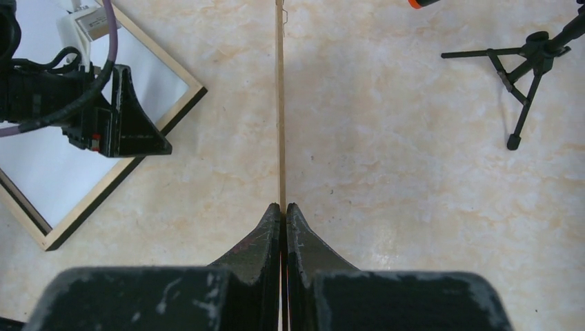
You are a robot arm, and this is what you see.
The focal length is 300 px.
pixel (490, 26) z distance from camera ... 45 centimeters
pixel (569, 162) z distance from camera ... 41 centimeters
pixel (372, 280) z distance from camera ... 3 centimeters
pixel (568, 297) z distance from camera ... 38 centimeters
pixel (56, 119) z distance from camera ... 30 centimeters
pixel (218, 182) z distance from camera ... 44 centimeters
